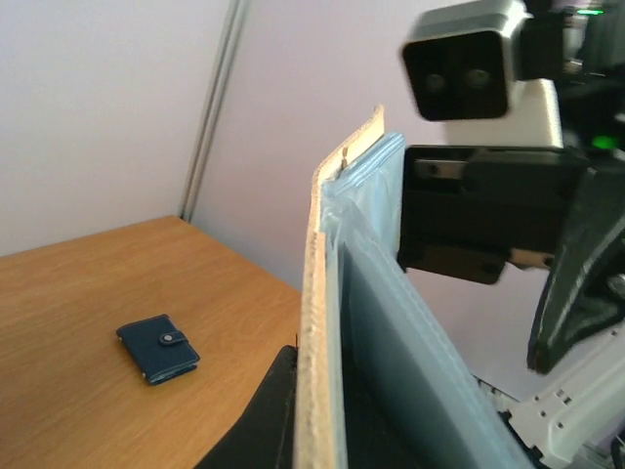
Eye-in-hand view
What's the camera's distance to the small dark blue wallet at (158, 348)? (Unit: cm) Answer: 53.3
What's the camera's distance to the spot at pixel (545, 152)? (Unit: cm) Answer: 16.4
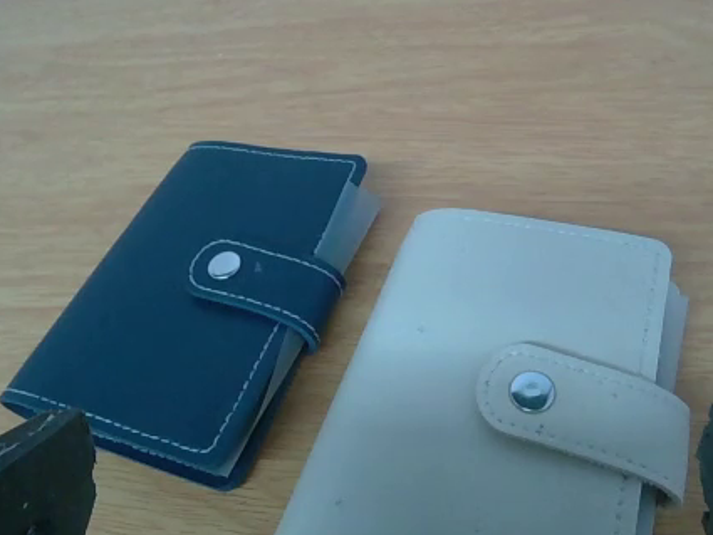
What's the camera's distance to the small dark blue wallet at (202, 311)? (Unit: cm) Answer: 18.5
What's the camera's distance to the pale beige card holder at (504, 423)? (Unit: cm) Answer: 14.2
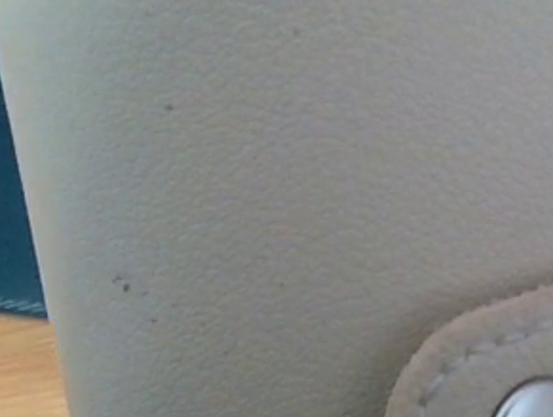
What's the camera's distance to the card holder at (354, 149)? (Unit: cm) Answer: 5.7
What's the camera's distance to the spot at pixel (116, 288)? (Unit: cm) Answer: 6.2
